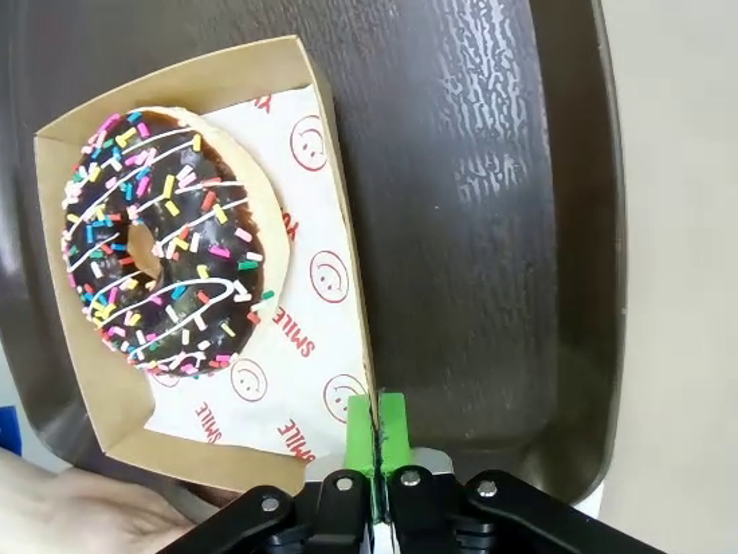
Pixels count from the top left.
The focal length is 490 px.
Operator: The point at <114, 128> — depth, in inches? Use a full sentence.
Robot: Measured from the camera, the point at <114, 128> is 5.8 inches away.
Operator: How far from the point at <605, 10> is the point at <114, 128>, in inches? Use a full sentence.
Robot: In the real scene, the point at <114, 128> and the point at <605, 10> are separated by 13.5 inches, point to point.
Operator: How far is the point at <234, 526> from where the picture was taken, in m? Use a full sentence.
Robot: The camera is separated from the point at <234, 526> by 0.091 meters.
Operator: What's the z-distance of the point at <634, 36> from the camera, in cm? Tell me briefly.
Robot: The point at <634, 36> sits 30.1 centimeters from the camera.
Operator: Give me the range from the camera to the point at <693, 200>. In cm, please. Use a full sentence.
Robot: Relative to the camera, the point at <693, 200> sits at a depth of 32.6 centimeters.
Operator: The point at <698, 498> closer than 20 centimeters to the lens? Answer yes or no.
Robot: no
